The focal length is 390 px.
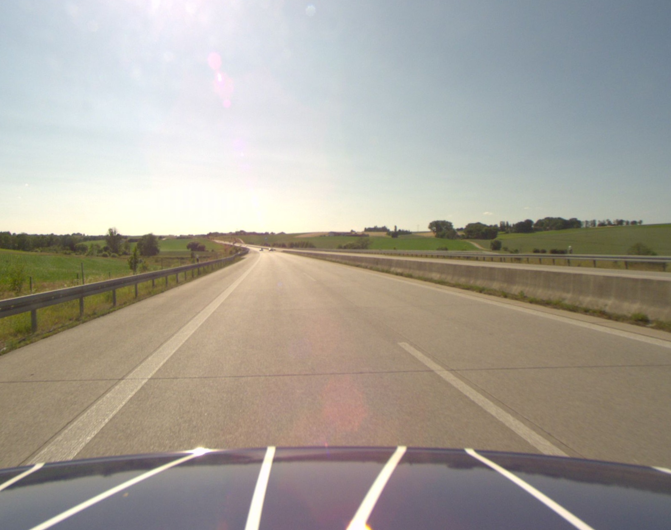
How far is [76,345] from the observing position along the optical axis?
6.50m

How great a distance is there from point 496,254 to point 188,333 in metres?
33.1

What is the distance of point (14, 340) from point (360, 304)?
839 centimetres

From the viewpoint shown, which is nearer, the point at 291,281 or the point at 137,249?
the point at 291,281

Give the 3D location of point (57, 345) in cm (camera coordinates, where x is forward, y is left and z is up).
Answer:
(643, 516, -150)

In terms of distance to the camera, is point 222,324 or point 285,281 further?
point 285,281

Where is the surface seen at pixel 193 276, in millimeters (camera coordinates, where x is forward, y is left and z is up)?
(21951, 8630, -727)

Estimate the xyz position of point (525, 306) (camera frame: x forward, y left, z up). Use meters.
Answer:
(10.63, -4.59, -1.03)

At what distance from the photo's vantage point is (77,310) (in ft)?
34.9

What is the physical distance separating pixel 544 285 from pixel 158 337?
924 cm

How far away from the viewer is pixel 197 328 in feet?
25.8

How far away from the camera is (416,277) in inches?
735

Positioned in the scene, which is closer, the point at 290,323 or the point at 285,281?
the point at 290,323

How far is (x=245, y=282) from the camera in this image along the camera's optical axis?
62.3ft

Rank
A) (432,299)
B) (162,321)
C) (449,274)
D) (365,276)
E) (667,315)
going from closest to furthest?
(667,315) → (162,321) → (432,299) → (449,274) → (365,276)

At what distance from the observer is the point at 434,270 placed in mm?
17064

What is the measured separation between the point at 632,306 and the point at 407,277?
36.3 ft

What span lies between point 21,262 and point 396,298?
59.0ft

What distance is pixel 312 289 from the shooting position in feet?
50.5

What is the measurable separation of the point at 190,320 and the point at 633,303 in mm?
8990

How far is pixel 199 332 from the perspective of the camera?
24.7 feet

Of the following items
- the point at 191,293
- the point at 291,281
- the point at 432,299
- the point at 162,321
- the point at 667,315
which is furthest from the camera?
the point at 291,281

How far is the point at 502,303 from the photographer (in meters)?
11.3
